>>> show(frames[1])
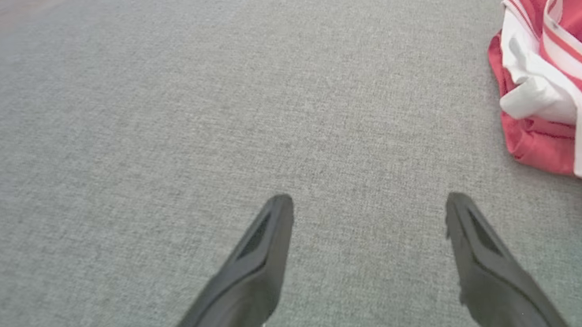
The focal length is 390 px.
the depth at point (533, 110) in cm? around 16.2 cm
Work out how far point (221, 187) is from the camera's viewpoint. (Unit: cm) around 17.8 cm
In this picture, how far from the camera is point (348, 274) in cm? around 14.4 cm
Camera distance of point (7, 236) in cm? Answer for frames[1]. around 17.2 cm
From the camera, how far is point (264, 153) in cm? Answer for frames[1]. around 18.9 cm
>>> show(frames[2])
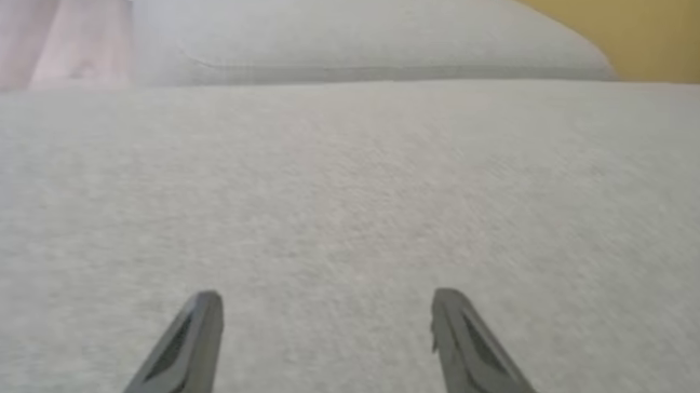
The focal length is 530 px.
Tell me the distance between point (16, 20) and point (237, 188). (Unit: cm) around 185.6 cm
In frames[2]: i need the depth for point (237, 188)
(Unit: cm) around 22.1 cm
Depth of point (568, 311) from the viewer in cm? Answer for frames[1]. around 12.4 cm
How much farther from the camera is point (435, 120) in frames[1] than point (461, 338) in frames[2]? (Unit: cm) 10.6 cm
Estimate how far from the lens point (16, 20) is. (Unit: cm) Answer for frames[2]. around 167.9 cm
